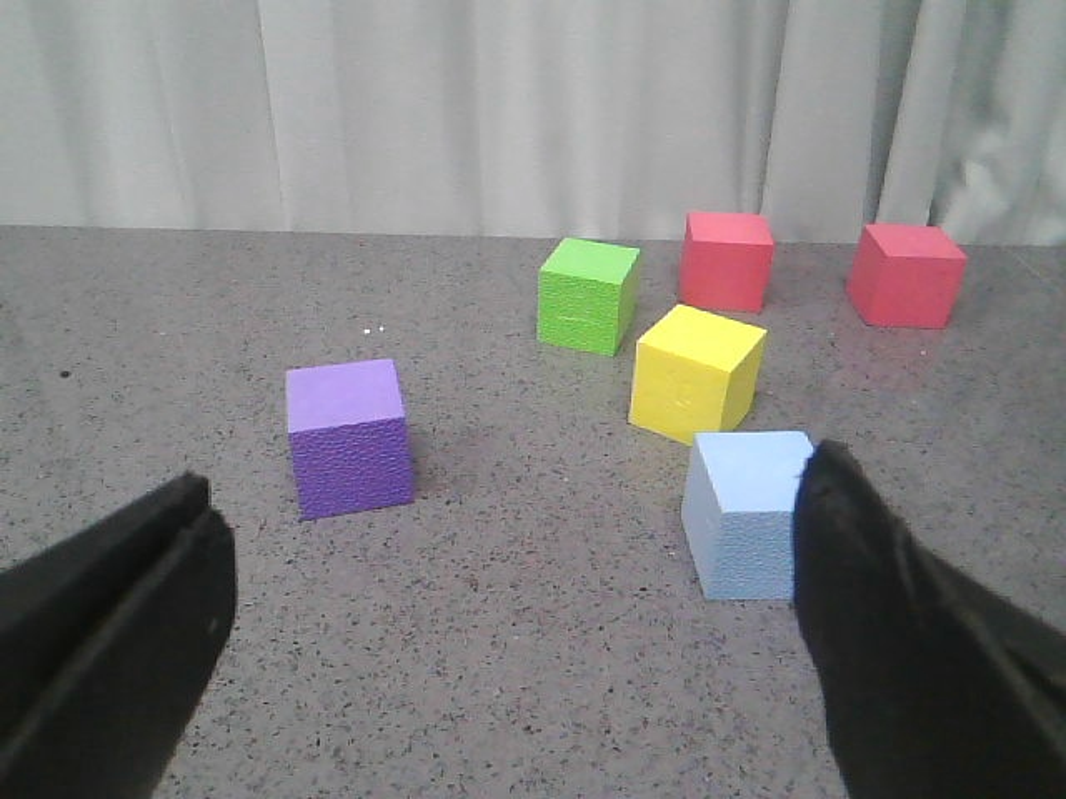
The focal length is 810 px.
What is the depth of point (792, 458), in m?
0.404
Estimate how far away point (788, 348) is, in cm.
60.7
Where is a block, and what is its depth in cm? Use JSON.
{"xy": [350, 445], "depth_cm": 42.3}
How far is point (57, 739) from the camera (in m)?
0.066
